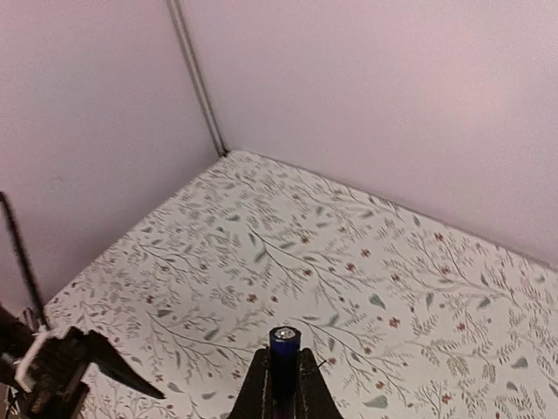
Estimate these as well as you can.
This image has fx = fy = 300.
closer to camera: the spot at pixel (x=199, y=198) or the spot at pixel (x=215, y=328)? -> spot at pixel (x=215, y=328)
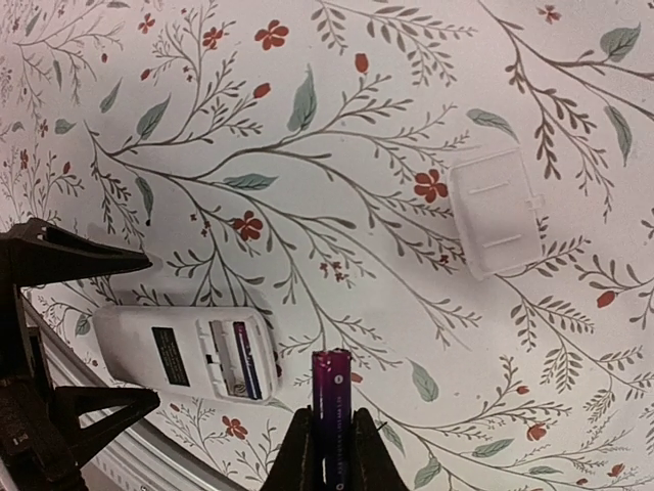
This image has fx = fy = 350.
closer to camera: the spot at pixel (x=327, y=390) or the spot at pixel (x=212, y=191)? -> spot at pixel (x=327, y=390)
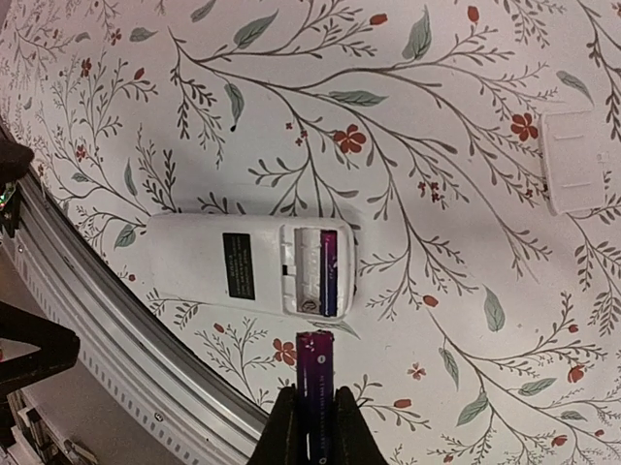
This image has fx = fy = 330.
closer to camera: the spot at pixel (x=423, y=95) or the spot at pixel (x=379, y=390)? -> spot at pixel (x=423, y=95)
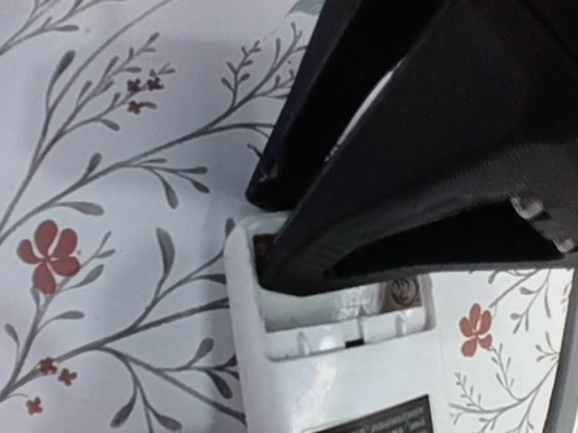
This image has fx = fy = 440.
closer to camera: the spot at pixel (x=234, y=51) or the spot at pixel (x=445, y=236)? -> spot at pixel (x=445, y=236)
